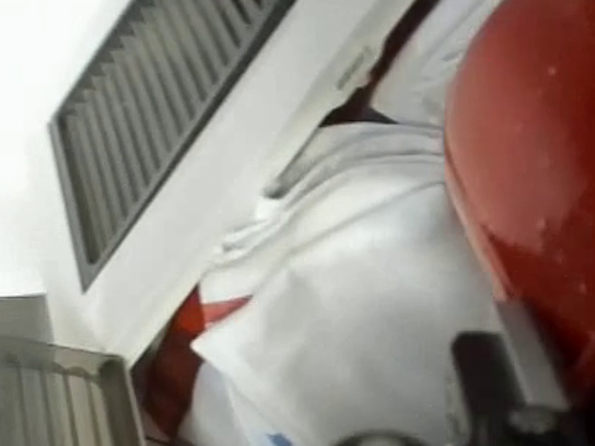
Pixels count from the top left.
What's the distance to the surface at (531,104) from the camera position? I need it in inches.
Roughly 6.8 inches.
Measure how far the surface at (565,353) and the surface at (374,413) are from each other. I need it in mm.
I get 419 millimetres.
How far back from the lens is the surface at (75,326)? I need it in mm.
It's about 632 millimetres away.
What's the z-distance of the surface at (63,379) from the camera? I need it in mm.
Roughly 561 millimetres.
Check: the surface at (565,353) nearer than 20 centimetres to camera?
Yes
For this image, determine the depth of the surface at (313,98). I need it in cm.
It's 51.0 centimetres away.
